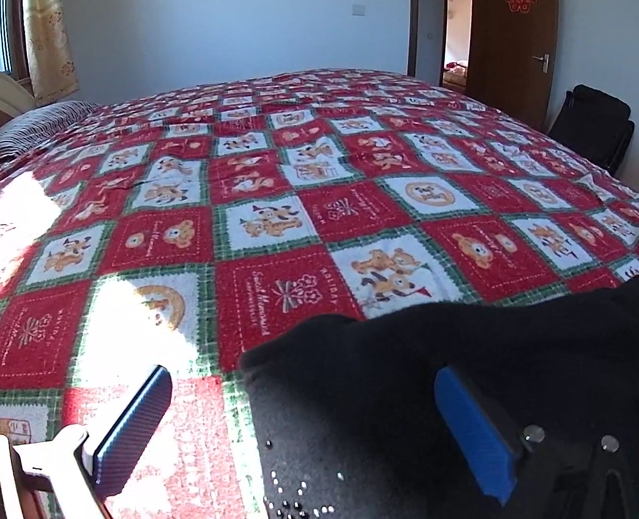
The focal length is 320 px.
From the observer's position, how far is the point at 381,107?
568mm

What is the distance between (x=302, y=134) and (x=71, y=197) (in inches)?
12.88

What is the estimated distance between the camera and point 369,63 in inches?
70.72

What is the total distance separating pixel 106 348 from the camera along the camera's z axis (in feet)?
0.47

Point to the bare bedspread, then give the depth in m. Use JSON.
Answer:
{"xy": [258, 212], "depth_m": 0.268}

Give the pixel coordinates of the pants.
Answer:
(491, 378)

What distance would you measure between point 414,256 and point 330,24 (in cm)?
198.7

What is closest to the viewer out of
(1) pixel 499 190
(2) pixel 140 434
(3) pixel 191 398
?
(2) pixel 140 434

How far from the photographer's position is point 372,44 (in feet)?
5.63

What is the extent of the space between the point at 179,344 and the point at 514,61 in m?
2.48

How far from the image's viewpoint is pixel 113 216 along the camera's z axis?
0.836 feet

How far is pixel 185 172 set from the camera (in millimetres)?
337

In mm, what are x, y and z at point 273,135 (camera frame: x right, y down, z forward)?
(-65, -183, 442)

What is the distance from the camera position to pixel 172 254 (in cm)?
21.3

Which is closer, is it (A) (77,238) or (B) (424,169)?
(A) (77,238)

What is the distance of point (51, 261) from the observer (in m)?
0.20

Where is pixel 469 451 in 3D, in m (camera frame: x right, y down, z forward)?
(0.045, 0.055, 0.073)

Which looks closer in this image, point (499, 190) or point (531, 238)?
point (531, 238)

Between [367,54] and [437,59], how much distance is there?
1.76 metres
